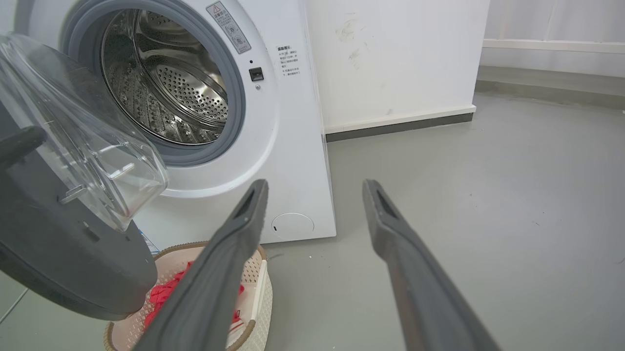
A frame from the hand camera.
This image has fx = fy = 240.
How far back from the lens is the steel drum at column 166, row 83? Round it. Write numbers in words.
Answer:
Eighty-two centimetres
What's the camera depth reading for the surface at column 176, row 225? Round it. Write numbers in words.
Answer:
Sixty-six centimetres
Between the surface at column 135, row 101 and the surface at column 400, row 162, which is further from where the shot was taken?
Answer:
The surface at column 400, row 162
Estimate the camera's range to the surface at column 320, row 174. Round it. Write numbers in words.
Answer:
Fifty-five centimetres
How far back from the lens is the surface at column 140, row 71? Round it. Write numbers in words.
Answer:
Seventy-eight centimetres
